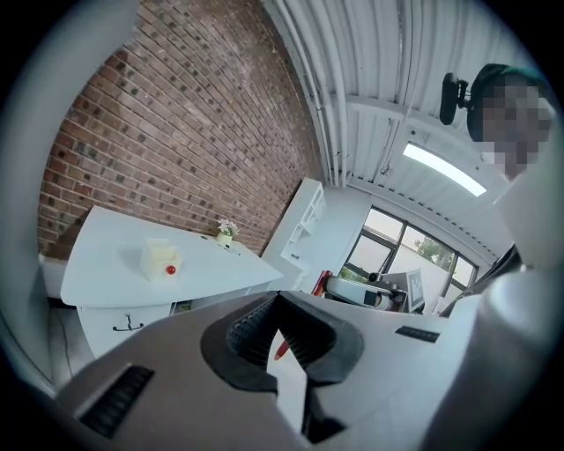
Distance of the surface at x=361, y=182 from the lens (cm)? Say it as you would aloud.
two hundred sixty-four centimetres
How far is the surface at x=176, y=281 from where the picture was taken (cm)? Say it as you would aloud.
thirty-eight centimetres
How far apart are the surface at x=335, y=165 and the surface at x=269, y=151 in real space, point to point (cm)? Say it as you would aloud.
one hundred forty-three centimetres
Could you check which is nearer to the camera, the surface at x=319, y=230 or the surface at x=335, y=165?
the surface at x=335, y=165
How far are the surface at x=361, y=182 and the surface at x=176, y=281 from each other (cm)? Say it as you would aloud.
three hundred thirty-four centimetres
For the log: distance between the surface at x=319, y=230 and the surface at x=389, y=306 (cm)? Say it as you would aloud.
two hundred sixty-three centimetres
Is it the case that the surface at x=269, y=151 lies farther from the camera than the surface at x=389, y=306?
yes
